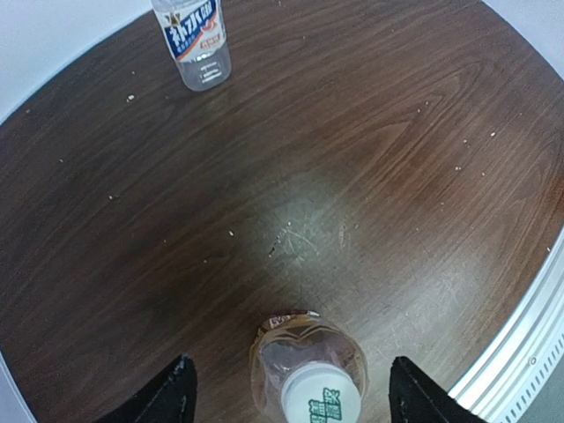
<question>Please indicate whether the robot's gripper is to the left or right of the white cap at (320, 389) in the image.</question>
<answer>Left</answer>
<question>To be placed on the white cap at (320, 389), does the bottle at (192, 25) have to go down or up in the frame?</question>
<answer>Down</answer>
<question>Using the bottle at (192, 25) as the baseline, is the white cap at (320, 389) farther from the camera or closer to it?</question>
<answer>Closer</answer>
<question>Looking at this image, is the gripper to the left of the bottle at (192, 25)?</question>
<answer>No</answer>
